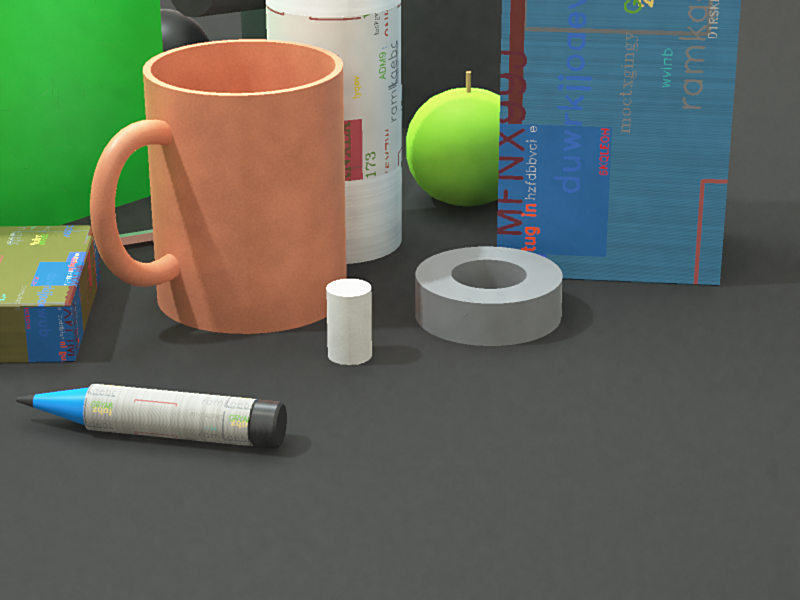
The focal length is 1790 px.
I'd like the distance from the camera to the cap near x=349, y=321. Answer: 71.0 cm.
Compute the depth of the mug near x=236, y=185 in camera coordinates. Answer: 72.0 cm.
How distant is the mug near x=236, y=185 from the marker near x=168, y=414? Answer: 11.3 cm.
